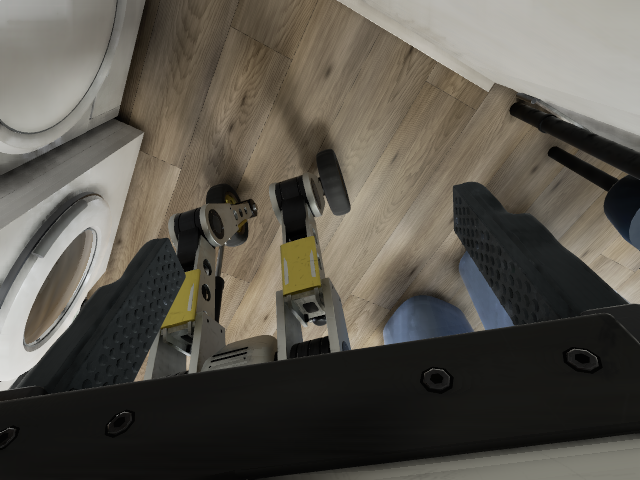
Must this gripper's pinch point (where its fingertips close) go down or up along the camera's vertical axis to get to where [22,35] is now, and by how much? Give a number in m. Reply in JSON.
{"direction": "up", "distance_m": 0.314}

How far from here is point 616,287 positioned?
61.53 inches

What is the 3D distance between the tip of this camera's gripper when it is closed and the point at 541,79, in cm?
67.5

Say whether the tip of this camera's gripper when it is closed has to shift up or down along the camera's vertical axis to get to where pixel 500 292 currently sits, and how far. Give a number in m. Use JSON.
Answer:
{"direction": "down", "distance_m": 0.018}

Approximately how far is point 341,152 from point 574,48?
91.7 cm

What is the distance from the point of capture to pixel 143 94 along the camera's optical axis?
3.842 ft

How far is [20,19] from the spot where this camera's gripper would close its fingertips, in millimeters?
697

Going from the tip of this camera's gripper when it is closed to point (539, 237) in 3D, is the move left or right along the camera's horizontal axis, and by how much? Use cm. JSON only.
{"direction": "right", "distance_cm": 6.3}

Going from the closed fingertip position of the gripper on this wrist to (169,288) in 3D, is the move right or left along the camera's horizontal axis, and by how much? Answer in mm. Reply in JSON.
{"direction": "left", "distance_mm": 53}

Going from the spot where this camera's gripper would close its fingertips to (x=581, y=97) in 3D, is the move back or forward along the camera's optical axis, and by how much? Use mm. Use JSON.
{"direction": "forward", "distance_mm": 446}

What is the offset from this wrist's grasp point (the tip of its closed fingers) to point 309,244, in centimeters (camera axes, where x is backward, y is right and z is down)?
(-55.7, -1.6, 1.1)

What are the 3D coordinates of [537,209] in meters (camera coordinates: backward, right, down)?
(-1.381, 0.782, -0.110)

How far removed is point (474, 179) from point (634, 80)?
3.233 ft

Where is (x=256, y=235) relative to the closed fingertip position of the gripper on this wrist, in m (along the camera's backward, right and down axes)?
(-1.270, -0.232, -0.014)

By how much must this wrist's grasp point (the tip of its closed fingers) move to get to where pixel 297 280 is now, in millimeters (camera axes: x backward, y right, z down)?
(-513, -35, 73)

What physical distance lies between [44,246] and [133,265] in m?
0.801

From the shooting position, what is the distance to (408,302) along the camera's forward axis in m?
1.556

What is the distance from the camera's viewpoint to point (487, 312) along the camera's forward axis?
121.4 cm

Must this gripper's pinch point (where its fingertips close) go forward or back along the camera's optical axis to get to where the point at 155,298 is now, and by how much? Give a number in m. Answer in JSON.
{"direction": "back", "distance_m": 0.018}

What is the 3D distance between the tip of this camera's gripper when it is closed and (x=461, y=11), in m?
0.487
